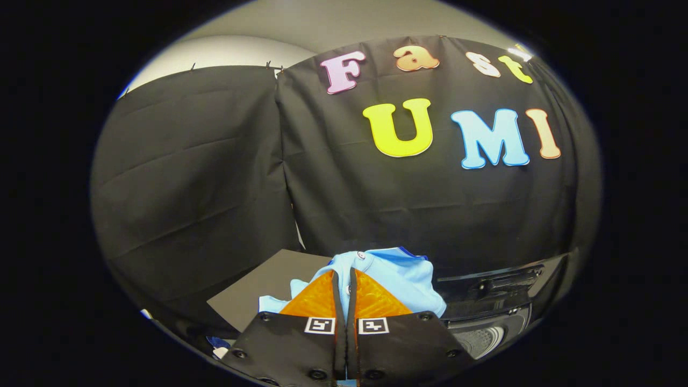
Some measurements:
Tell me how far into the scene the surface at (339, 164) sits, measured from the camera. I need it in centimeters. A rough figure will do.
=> 87 cm
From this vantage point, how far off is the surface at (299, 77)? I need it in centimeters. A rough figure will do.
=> 77 cm
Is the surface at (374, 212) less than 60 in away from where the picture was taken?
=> yes
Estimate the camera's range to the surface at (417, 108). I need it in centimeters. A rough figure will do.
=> 67 cm
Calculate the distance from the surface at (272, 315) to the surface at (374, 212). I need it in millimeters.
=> 840 mm
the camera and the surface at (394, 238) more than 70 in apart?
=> no
